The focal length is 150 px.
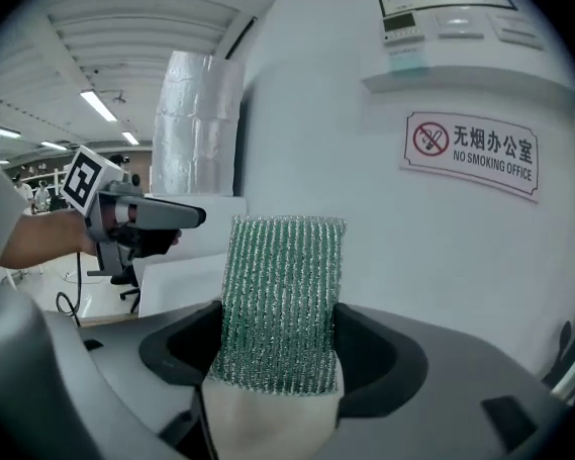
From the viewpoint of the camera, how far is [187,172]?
1.713ft

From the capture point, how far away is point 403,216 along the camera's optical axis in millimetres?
244

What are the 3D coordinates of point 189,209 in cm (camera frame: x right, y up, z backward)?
(-11.5, 2.4, -15.7)

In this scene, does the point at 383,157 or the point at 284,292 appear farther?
the point at 383,157

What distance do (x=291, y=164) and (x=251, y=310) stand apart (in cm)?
46.0

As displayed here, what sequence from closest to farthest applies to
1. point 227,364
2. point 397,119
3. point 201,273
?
point 227,364, point 397,119, point 201,273

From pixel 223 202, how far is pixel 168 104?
48.0cm

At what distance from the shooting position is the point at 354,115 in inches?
11.48

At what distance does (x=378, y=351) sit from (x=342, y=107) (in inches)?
17.64

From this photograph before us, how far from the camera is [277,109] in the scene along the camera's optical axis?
48.7 cm

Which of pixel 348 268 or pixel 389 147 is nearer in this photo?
pixel 389 147

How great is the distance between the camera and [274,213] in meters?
0.534

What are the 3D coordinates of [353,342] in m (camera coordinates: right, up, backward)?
(0.032, -0.053, -0.061)

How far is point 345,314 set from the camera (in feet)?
0.230

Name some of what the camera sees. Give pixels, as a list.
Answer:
- white wall (437, 262)

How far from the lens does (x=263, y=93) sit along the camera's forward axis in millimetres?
544

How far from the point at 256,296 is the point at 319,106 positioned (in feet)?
1.585

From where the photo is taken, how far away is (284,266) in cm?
8.8
